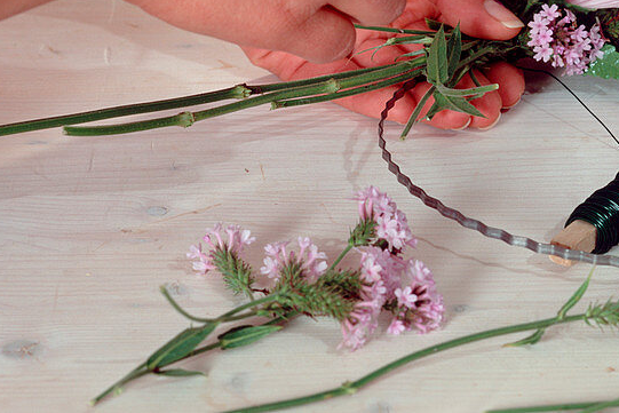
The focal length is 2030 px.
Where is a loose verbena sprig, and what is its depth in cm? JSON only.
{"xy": [306, 290], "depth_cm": 57.0}
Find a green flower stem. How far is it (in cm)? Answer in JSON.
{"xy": [169, 103], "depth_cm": 65.2}
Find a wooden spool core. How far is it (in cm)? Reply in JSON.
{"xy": [587, 232], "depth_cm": 60.5}
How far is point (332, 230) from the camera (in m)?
0.625
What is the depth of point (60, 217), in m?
0.631
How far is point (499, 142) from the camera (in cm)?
67.7
